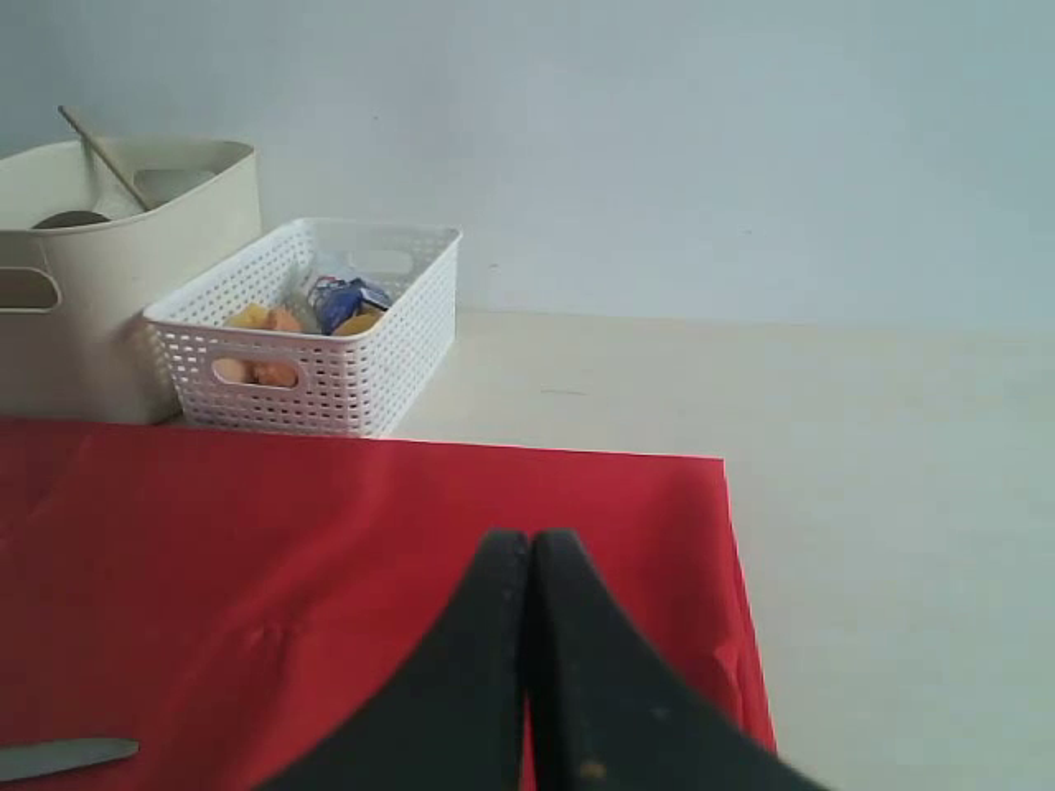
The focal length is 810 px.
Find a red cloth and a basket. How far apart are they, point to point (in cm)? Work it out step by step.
Red cloth: at (215, 592), depth ≈ 39.1 cm
Basket: at (360, 379), depth ≈ 48.2 cm
Offset across the image ≈ 11.2 cm
Depth offset = 48.2 - 39.1 = 9.1 cm
Distance = sqrt(offset across the image^2 + depth offset^2) = sqrt(11.2^2 + 9.1^2) = 14.4 cm
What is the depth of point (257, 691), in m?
0.34
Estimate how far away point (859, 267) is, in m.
0.66
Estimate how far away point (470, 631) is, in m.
0.09
